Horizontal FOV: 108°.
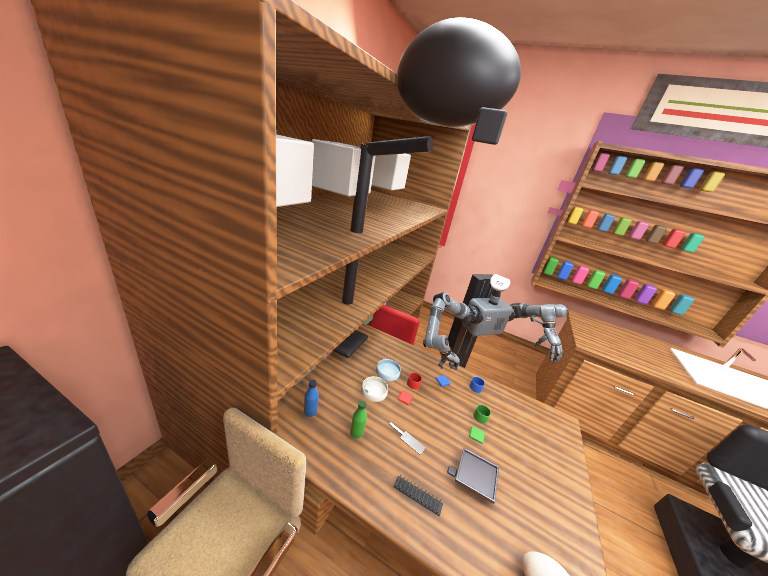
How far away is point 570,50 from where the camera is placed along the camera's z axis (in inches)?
98.34

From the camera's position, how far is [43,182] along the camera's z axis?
3.263ft

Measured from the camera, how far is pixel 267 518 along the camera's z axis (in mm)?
1133

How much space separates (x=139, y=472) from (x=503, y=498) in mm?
2048

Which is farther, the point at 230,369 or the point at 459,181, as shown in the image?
the point at 459,181

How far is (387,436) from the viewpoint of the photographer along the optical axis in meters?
1.342

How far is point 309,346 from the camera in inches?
52.09

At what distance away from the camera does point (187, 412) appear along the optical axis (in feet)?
4.717

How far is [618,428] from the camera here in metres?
2.257

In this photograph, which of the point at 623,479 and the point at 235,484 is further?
the point at 623,479

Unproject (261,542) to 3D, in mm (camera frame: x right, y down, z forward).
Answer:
(-464, 965, 1066)

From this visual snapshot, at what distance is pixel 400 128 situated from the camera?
2510mm

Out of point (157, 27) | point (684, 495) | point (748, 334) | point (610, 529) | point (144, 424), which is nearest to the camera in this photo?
point (157, 27)

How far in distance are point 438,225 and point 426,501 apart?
2.145 metres

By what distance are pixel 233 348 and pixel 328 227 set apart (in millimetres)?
768

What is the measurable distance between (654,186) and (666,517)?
8.355ft

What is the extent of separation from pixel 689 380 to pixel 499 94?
2.477 metres

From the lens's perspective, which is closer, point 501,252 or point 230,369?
point 230,369

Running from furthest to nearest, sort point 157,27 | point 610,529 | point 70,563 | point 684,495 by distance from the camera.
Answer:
point 684,495 > point 610,529 > point 70,563 > point 157,27

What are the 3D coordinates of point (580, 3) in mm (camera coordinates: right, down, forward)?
(1294, -1873, 1851)

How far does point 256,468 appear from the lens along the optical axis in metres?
1.130

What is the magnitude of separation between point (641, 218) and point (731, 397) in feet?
5.023

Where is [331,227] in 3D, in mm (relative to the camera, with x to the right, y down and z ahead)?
(-282, -325, 1512)
